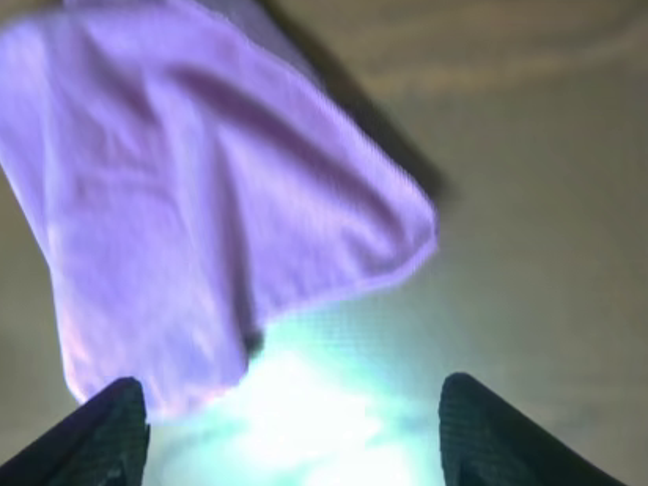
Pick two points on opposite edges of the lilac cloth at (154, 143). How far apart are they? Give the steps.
True span ≈ 22.7 cm
Opposite edges: (65, 2), (267, 323)
Apparent span = √((267 - 65)² + (323 - 2)²) = 379 px
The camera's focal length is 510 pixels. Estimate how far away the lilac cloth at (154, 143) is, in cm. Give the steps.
Depth = focal length · true span / apparent span = 510 · 22.7 / 379 = 30.5 cm
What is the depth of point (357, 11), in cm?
26.9
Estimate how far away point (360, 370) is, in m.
0.302
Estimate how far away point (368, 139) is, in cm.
27.5
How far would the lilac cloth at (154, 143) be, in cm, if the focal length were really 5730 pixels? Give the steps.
Depth = focal length · true span / apparent span = 5730 · 22.7 / 379 = 343.2 cm
